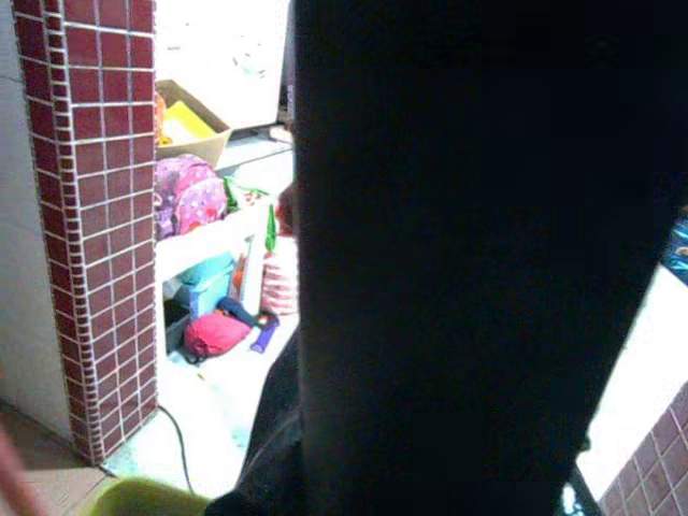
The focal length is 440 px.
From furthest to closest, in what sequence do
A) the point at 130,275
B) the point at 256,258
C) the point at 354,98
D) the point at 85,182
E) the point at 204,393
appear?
the point at 256,258 → the point at 204,393 → the point at 130,275 → the point at 85,182 → the point at 354,98

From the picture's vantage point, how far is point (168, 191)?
3.016ft

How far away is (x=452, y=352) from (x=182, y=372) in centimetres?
118.0

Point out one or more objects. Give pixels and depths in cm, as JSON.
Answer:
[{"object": "brick pillar", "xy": [95, 192], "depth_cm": 65.4}]

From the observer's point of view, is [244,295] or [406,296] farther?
[244,295]

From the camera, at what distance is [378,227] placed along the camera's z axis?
0.06m

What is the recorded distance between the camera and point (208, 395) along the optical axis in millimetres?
1079

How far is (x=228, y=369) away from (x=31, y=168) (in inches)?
27.65

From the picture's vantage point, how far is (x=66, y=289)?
2.283 feet

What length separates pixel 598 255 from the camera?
59mm

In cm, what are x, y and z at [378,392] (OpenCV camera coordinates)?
(0.6, 2.2, 7.0)

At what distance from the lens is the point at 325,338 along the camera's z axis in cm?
6.9

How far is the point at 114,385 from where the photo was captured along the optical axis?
0.84 meters

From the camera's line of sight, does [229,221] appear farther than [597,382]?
Yes

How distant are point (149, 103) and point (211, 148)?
448mm

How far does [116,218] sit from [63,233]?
8.2 centimetres

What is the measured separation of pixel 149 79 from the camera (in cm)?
67.9

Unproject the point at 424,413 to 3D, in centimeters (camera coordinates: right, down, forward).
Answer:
(1.3, 2.6, 7.0)
